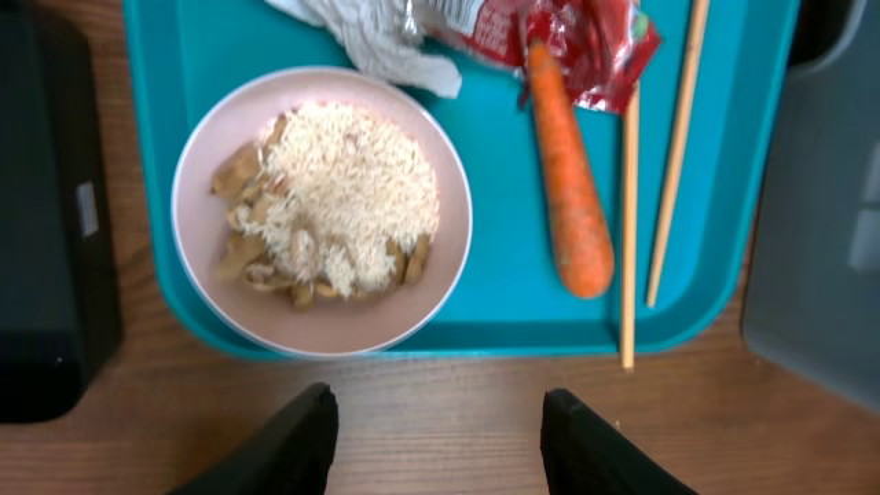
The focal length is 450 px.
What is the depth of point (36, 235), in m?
0.21
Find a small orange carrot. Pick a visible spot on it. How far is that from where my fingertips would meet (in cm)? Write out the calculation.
Where the fingertips would meet: at (436, 406), depth ≈ 9.5 cm
Small orange carrot: at (579, 227), depth ≈ 21.7 cm
Forward = object depth - fingertip depth = 21.7 - 9.5 = 12.2 cm
Right of the fingertips ≈ 6.8 cm
Down from the fingertips ≈ -4.4 cm
Straight-line distance = √(forward² + right² + down²) = √(12.2² + 6.8² + (-4.4)²) = 14.6 cm
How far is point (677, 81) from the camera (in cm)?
22.7
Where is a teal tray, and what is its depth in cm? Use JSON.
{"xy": [206, 46], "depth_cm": 20.1}
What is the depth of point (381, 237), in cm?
21.1
